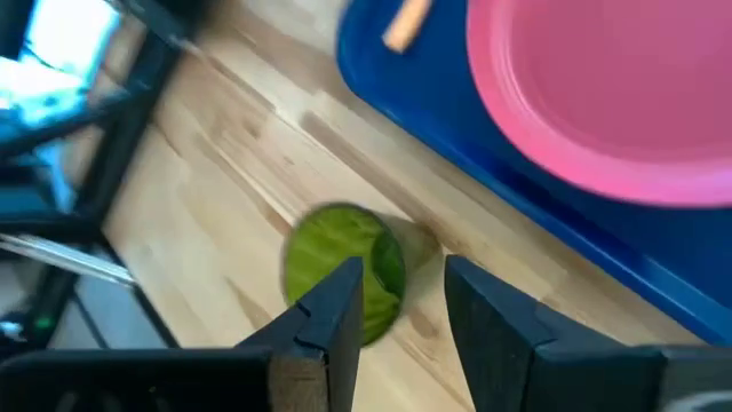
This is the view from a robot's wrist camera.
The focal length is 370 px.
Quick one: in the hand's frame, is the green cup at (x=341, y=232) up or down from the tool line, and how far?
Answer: Down 3.4 cm.
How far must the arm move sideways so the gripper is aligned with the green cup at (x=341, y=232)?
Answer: Left 3.0 cm.
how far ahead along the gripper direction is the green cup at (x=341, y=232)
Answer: ~10.0 cm.
